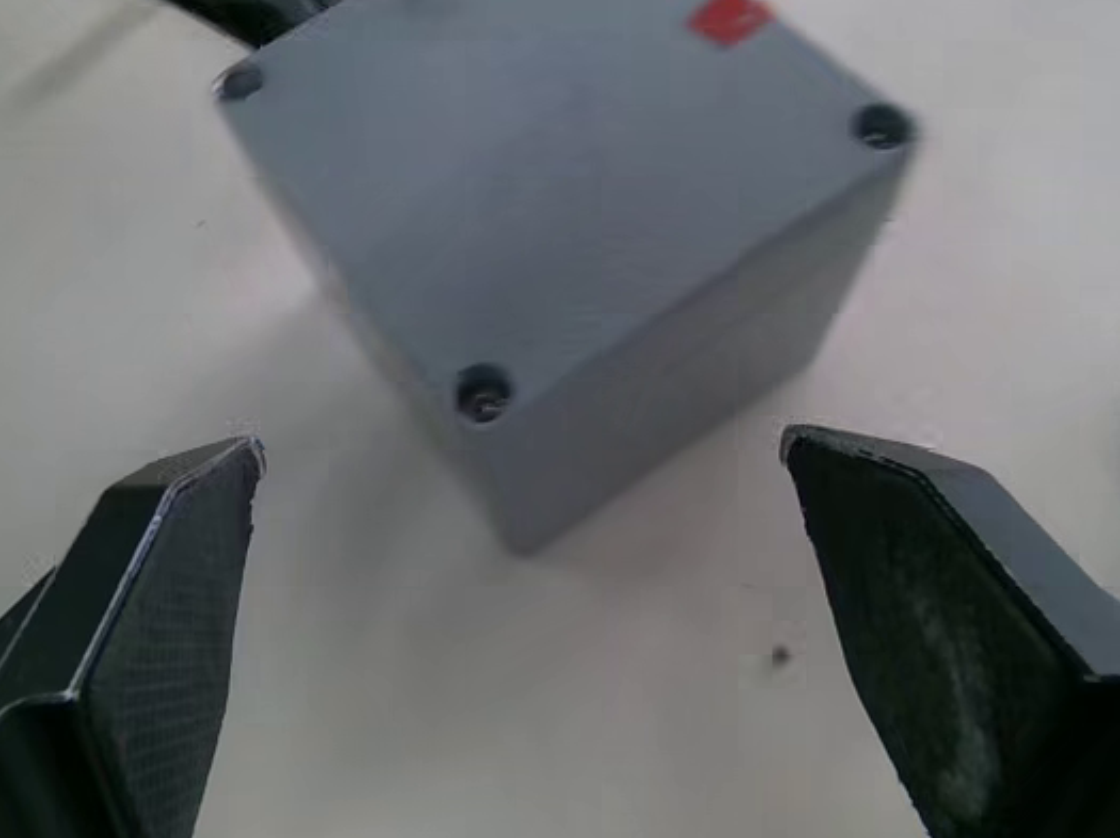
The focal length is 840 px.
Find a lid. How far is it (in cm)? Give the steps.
Position in the image: (532, 160)
Edges: (333, 263), (749, 0)
Size in the image = √((749 − 333)² + (263 − 0)²) = 492 px
True size ≈ 7.3 cm
Depth = focal length × true size / size in the image = 840 × 7.3 / 492 = 12.5 cm
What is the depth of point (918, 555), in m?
0.075
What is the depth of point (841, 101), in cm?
11.2
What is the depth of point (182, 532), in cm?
7.6
